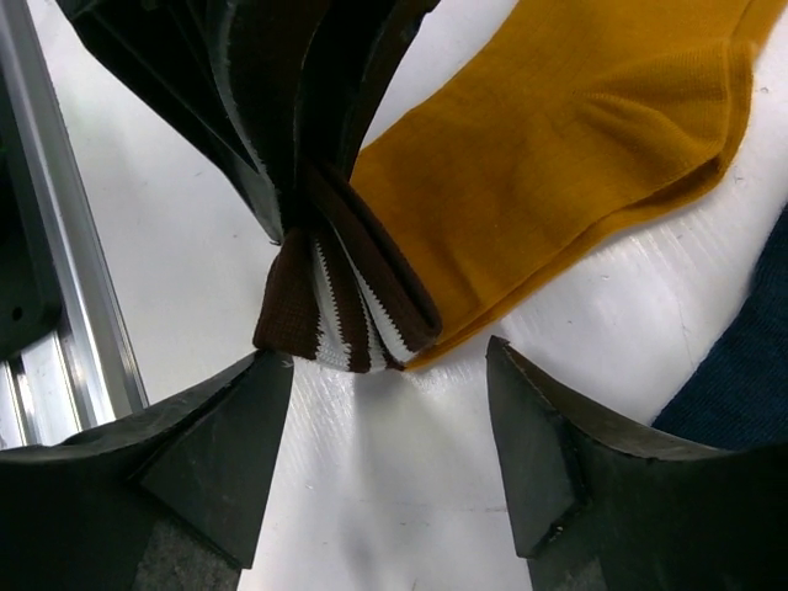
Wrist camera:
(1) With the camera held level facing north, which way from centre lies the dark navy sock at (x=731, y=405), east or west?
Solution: east
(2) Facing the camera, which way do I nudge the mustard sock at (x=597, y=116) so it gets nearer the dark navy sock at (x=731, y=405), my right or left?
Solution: left
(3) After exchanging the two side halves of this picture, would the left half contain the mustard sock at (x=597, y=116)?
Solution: yes
